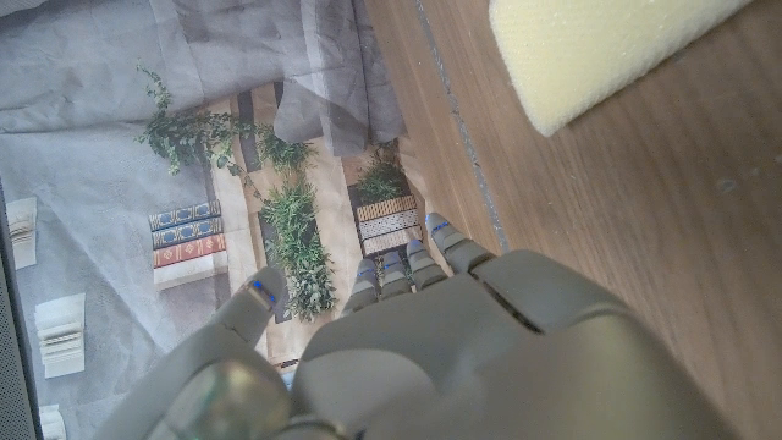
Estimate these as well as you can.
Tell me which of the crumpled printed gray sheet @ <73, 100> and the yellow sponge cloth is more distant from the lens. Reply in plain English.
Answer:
The crumpled printed gray sheet sits farther back.
